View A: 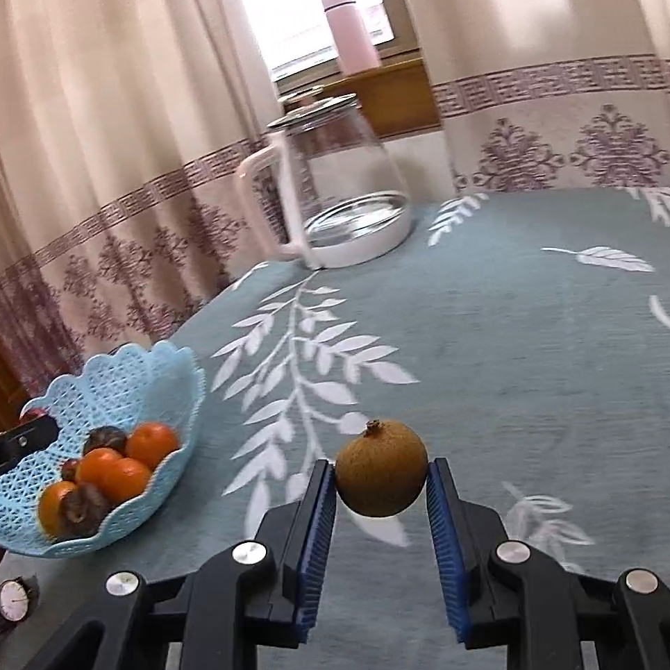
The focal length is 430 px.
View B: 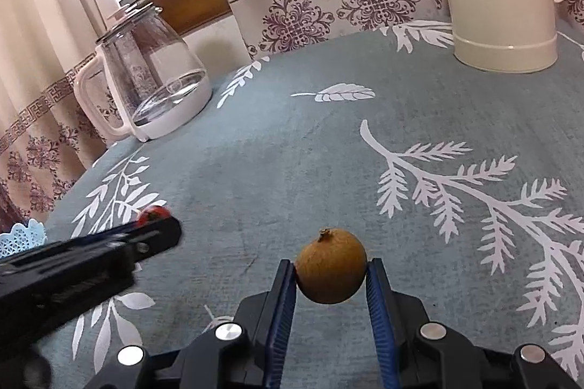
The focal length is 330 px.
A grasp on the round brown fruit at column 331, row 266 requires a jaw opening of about 2.9cm.
